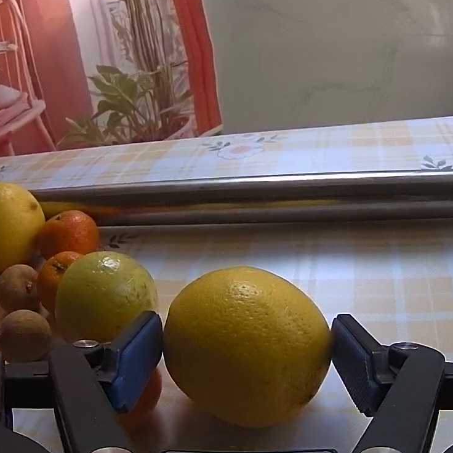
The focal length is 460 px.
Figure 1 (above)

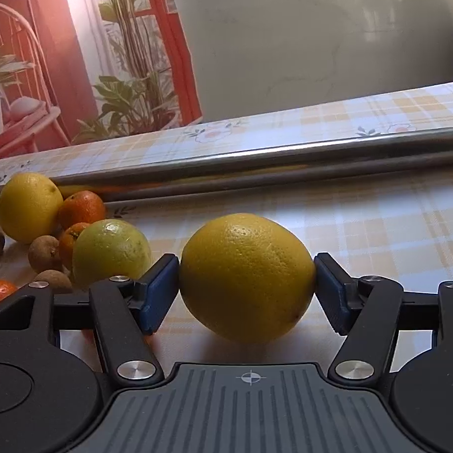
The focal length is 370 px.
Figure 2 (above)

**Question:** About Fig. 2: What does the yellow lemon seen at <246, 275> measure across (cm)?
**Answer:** ~4.9 centimeters.

